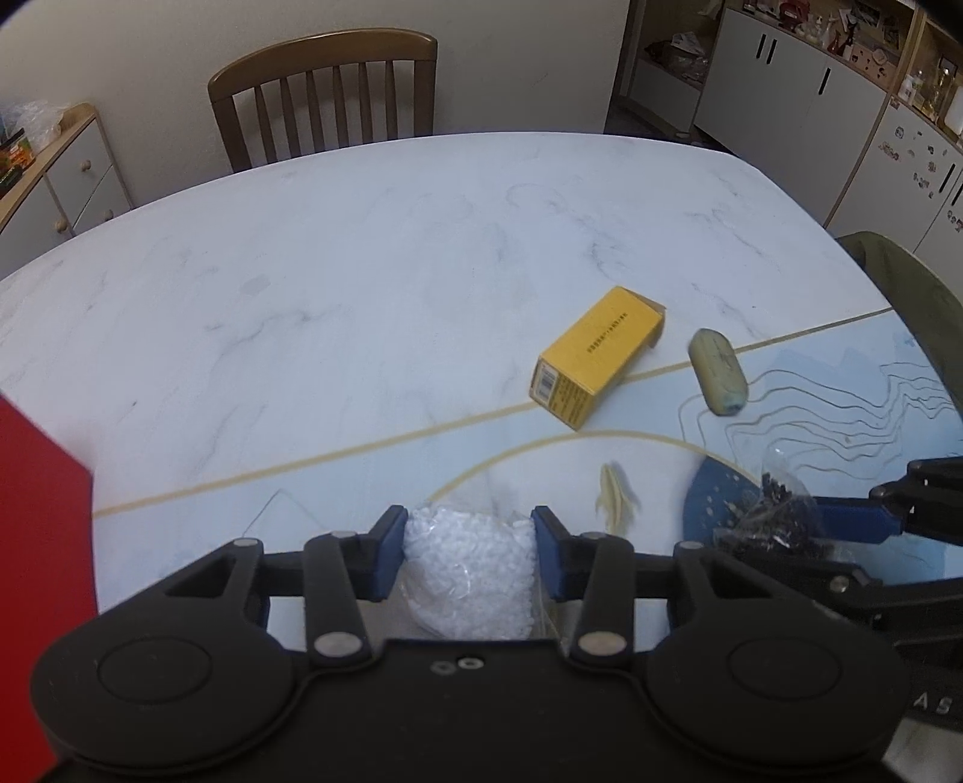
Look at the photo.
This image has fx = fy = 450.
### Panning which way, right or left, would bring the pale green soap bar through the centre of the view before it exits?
Right

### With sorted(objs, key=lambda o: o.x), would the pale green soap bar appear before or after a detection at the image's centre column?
After

